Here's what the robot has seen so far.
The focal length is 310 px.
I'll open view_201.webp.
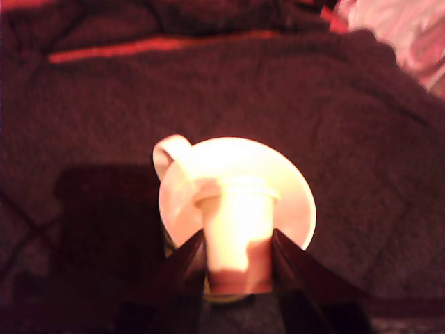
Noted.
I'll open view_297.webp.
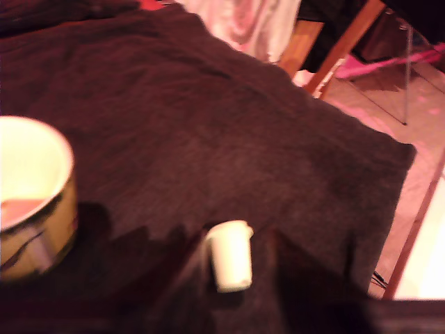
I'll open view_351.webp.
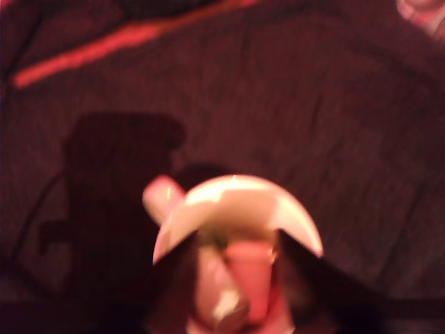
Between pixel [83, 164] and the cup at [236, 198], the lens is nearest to the cup at [236, 198].
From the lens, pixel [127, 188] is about 24.7 centimeters away.
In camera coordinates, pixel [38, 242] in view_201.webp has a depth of 20.7 centimeters.
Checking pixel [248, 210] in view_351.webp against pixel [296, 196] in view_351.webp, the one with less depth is pixel [248, 210] in view_351.webp.
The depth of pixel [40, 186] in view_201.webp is 23.1 centimeters.
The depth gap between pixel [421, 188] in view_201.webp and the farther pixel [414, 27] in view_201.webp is 25.2 centimeters.
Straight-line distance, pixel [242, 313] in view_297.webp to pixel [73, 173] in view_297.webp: 17.8 centimeters.
